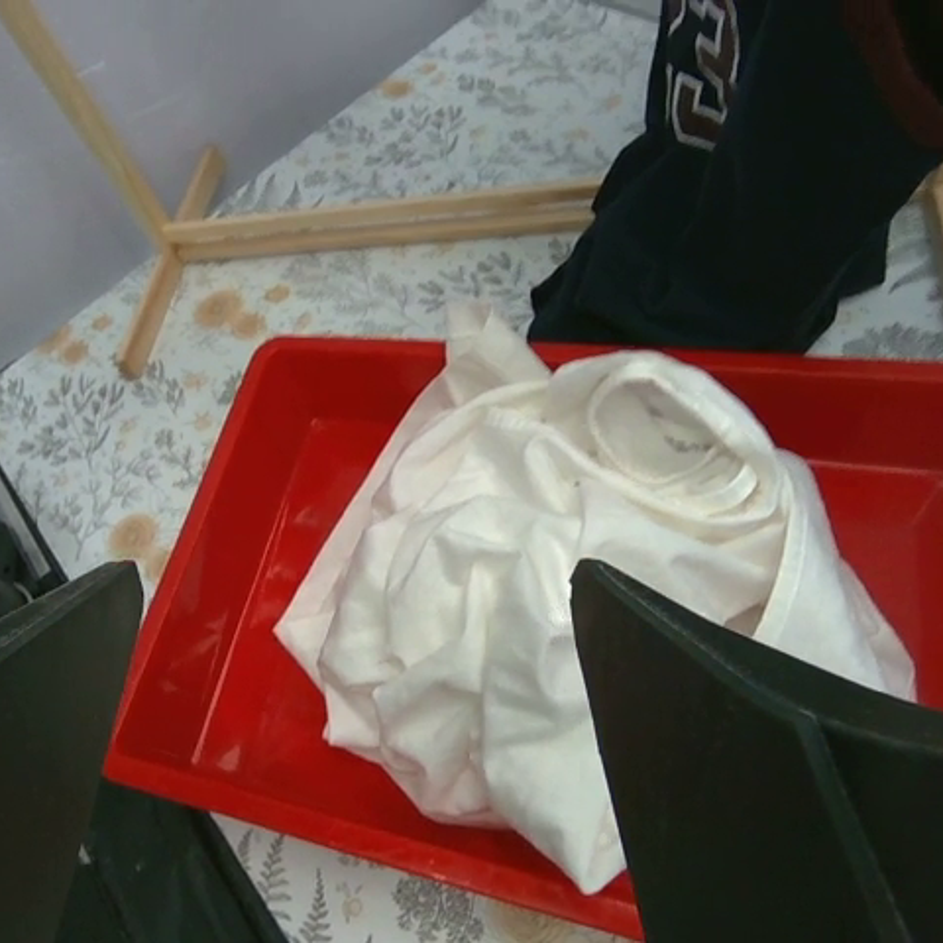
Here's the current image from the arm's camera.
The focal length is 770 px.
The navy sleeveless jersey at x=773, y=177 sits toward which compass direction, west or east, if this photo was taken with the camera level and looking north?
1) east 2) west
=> 1
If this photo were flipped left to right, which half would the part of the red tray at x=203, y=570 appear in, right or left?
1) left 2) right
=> 2
